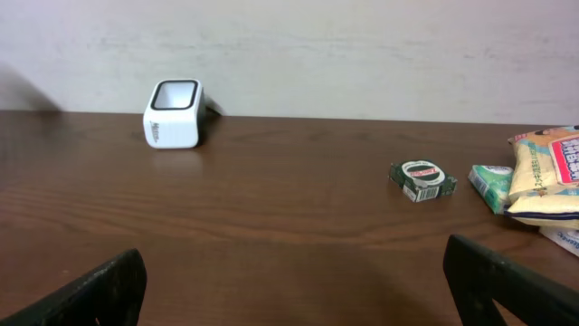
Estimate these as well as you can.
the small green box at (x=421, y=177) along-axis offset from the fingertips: 27.1 cm
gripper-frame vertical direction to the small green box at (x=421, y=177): down
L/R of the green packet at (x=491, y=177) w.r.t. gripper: right
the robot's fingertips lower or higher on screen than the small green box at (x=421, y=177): lower
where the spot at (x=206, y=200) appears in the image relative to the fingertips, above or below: above
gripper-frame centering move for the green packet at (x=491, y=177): right: 26.4 cm, down: 10.5 cm
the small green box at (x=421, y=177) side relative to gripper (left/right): right
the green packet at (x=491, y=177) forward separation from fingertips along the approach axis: 26.5 cm
